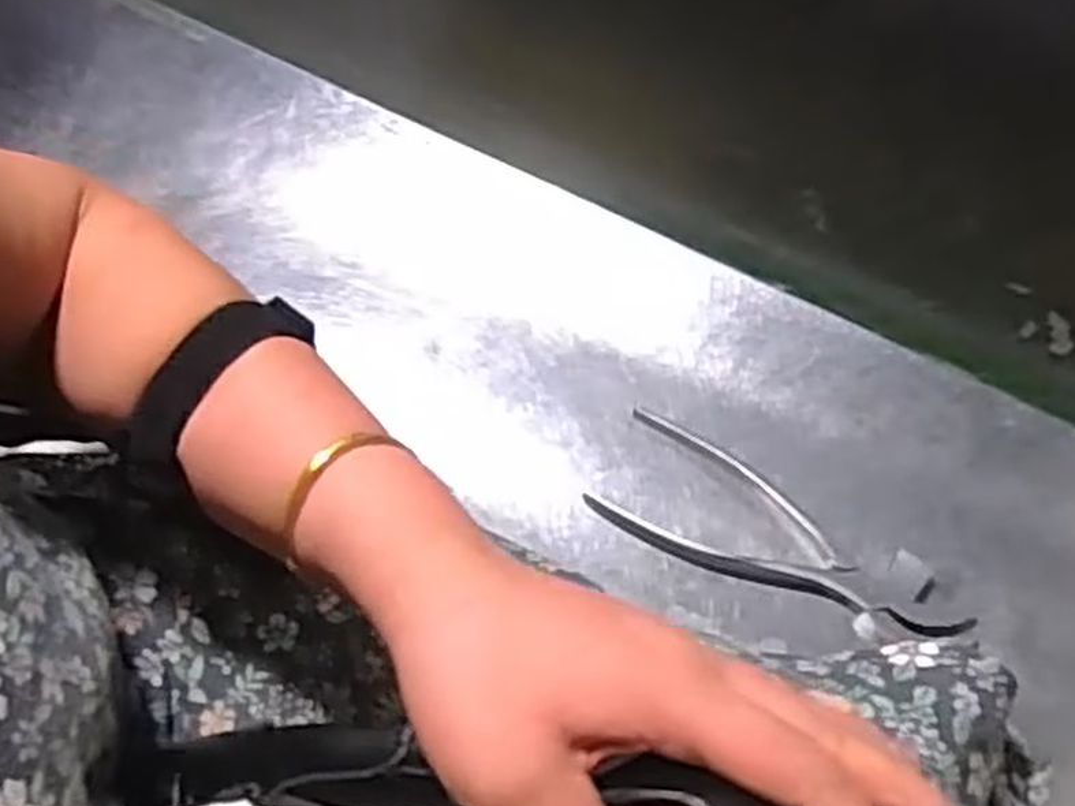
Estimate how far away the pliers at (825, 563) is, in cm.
55.9
